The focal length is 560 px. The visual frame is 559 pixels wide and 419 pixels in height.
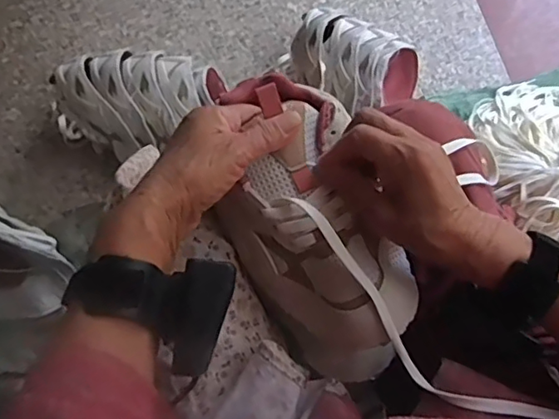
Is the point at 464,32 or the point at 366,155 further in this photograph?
the point at 464,32

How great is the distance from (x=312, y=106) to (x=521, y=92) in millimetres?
694

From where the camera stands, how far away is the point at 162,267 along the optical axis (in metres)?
0.358

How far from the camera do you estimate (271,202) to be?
41.6 centimetres

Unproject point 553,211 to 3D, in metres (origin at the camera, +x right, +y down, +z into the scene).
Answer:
(0.391, 0.003, 0.785)

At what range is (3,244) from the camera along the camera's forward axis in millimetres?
828

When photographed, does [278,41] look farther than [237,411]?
Yes

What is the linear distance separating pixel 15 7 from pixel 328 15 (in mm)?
593

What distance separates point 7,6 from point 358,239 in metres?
0.944

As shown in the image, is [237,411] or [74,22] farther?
[74,22]

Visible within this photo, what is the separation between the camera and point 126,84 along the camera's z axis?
0.875 meters

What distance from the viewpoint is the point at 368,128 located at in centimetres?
38.6

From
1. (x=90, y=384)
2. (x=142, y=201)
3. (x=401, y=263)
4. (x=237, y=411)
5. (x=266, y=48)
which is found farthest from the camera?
(x=266, y=48)

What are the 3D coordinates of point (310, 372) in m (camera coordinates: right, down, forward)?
(0.026, 0.133, 0.458)

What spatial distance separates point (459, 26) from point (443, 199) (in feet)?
2.612

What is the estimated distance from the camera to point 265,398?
15.54 inches

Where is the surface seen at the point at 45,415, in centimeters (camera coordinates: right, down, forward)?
(-11.8, 10.4, 29.1)

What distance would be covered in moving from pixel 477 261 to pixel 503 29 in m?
0.866

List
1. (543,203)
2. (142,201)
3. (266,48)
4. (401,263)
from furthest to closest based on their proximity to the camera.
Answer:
(266,48), (543,203), (401,263), (142,201)

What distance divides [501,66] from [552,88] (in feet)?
0.324

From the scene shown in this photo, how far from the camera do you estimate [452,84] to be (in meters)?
1.019

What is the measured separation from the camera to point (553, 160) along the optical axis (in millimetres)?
839

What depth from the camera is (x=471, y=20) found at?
3.478ft
